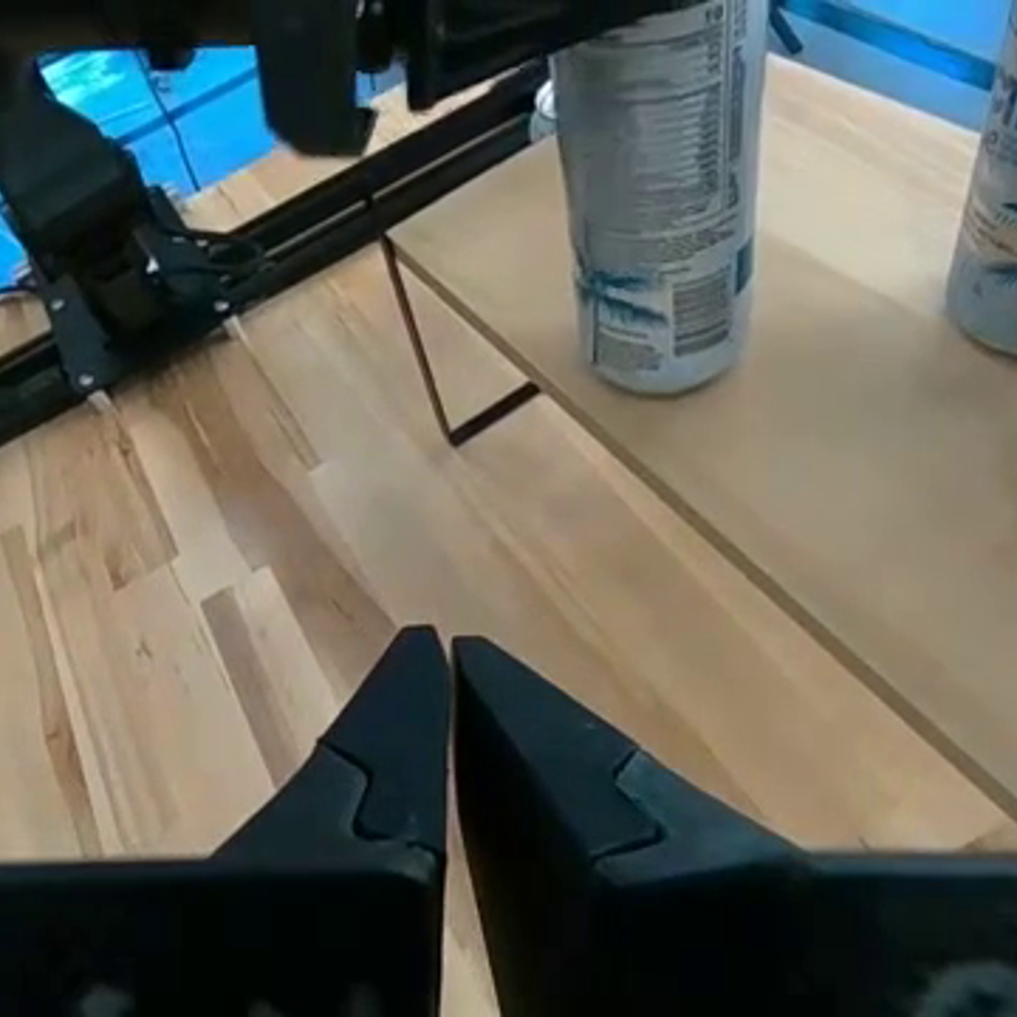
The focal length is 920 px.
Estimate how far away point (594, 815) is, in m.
0.06
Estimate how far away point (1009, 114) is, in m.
0.24
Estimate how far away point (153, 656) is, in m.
0.50
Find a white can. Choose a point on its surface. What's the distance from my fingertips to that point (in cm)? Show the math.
Where the fingertips would meet: pixel (469, 665), depth ≈ 10.9 cm
White can: pixel (659, 83), depth ≈ 24.1 cm
Forward = object depth - fingertip depth = 24.1 - 10.9 = 13.2 cm
Right of the fingertips ≈ 6.3 cm
Down from the fingertips ≈ -13.1 cm
Total distance = sqrt(forward^2 + right^2 + down^2) = sqrt(13.2^2 + 6.3^2 + (-13.1)^2) = 19.6 cm
